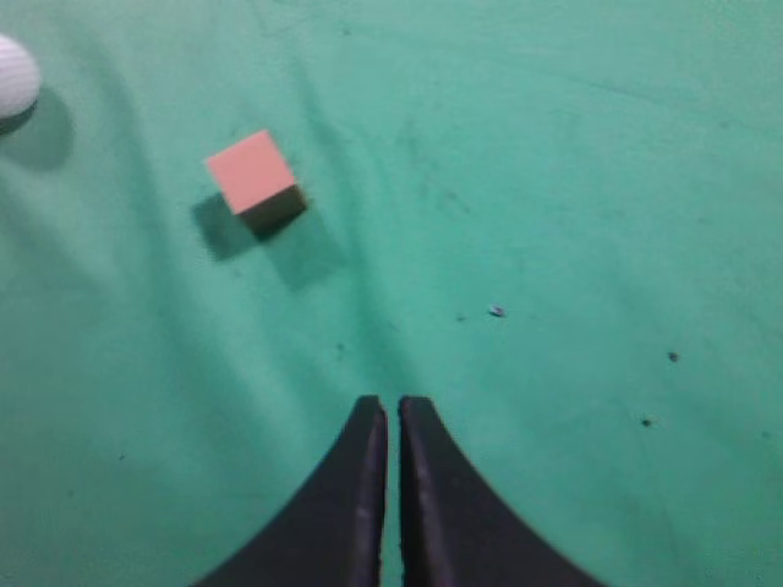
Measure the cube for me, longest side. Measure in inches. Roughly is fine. Best guess, 2 inches.
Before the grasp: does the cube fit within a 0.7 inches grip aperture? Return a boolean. false
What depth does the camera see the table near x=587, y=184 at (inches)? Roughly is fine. I'd estimate 12 inches.
